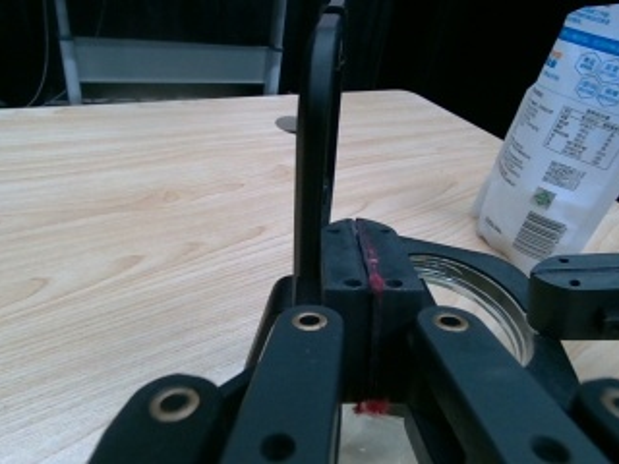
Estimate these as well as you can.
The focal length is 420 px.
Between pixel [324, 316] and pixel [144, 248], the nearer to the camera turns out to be pixel [324, 316].
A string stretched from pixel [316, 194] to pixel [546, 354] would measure 9.7 cm.
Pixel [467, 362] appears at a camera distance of 6.1 cm.
